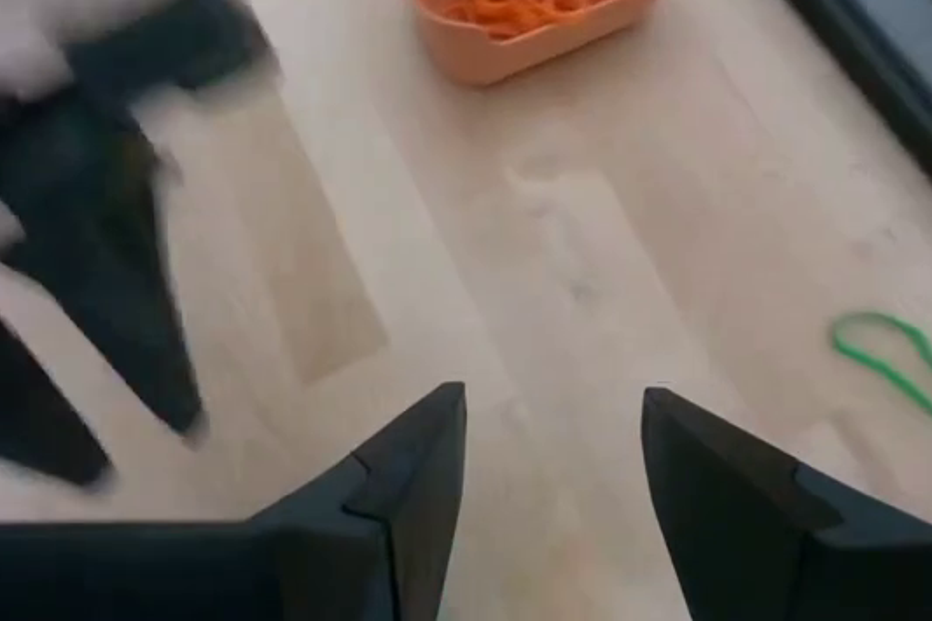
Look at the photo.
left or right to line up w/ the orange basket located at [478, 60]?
Left, no doubt.
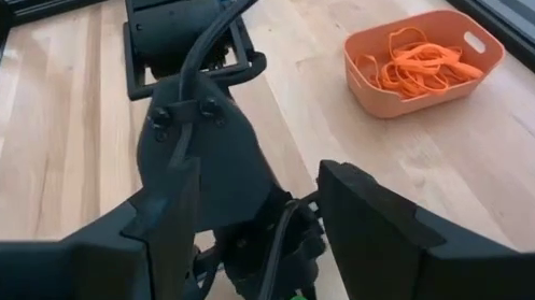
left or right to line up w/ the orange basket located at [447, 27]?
Right, no doubt.
